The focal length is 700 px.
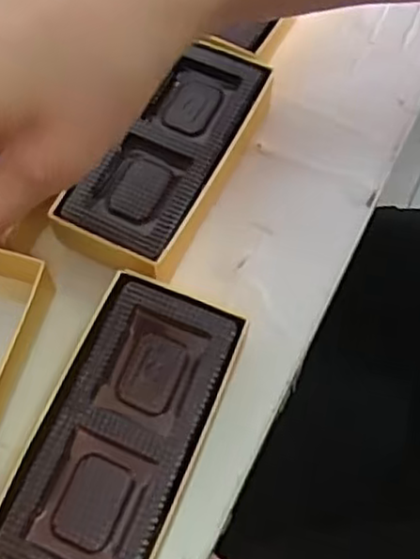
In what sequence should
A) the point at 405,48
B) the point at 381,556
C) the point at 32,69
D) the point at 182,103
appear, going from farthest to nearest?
the point at 381,556
the point at 405,48
the point at 182,103
the point at 32,69

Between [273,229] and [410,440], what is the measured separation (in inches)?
7.98

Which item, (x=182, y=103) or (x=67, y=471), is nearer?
(x=67, y=471)

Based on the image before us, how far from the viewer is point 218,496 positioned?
0.28 metres

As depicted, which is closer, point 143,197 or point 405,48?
point 143,197

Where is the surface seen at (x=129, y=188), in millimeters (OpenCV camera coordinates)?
(-36, -41, 310)

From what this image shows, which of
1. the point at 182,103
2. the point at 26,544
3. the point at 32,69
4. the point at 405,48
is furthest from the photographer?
the point at 405,48

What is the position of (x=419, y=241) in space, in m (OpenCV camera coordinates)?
(0.161, -0.030, 0.540)

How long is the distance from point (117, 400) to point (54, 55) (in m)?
0.14

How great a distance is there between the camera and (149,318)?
28.2 cm

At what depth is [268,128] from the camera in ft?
1.13

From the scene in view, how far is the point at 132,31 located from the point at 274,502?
34.7 cm

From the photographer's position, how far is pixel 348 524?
1.480 feet

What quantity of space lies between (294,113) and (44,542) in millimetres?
223

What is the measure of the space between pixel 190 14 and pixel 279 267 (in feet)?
0.46

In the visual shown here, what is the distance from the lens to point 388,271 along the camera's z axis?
1.707 feet

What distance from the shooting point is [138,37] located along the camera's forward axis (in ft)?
0.65

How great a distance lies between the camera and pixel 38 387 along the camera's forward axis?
302 millimetres

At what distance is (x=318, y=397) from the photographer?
0.49 meters

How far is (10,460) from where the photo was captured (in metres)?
0.29

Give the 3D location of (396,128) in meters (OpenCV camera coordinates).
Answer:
(0.094, -0.077, 0.347)

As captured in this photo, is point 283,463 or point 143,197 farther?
point 283,463
